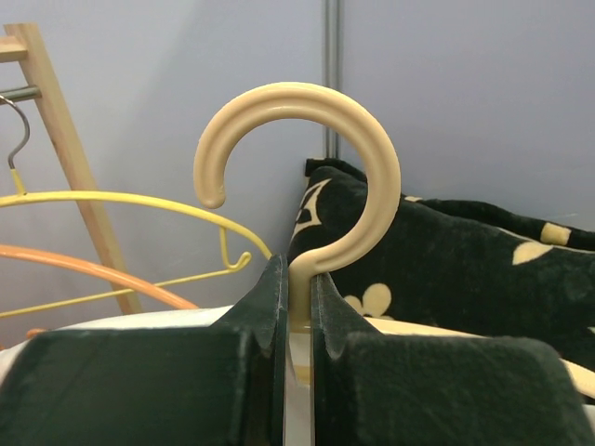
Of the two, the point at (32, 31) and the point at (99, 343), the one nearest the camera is the point at (99, 343).
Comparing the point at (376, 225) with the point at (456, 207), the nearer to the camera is the point at (376, 225).
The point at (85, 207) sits 337 mm from the camera.
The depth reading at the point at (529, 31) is 512 mm.
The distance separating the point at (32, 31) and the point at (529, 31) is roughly 594 mm.
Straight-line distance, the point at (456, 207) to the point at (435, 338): 630 mm.
